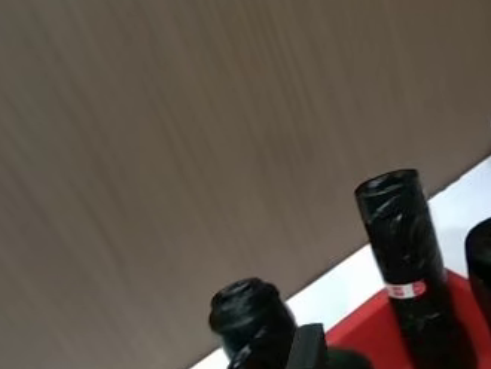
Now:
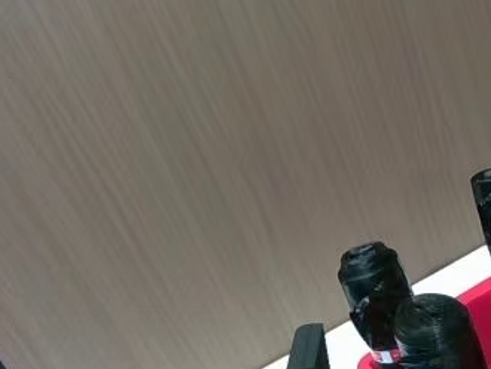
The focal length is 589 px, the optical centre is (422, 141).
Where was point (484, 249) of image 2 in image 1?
[364, 250]
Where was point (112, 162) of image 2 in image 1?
out of view
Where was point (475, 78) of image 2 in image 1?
[346, 70]
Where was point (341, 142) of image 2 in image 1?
[198, 150]
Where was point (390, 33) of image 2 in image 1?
[249, 24]
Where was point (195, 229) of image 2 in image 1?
[18, 271]
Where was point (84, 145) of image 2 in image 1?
out of view
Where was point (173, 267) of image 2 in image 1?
out of view
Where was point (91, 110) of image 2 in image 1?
out of view
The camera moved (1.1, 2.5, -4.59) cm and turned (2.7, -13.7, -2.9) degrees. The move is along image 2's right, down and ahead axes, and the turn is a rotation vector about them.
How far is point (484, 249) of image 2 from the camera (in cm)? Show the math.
Match in image 1: (364, 250)
Lens distortion: small
Corrected for the turn = (364, 250) rotated by (-2.7, 13.7, 2.9) degrees = (499, 280)
Parallax in y = 280 - 249 = 31 px
Pixels from centre = 280 - 141 = 139 px
Depth = (focal length * move down - pixels from centre * move ahead) / parallax = (589 * 2.5 - 139 * (-4.59)) / 31 = (1472.5 - (-638.01)) / 31 = 2110.51 / 31 = 68.1 cm
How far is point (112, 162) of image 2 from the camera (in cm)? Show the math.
Match in image 1: out of view, so can't triangulate
Estimated depth ~ 48.7 cm
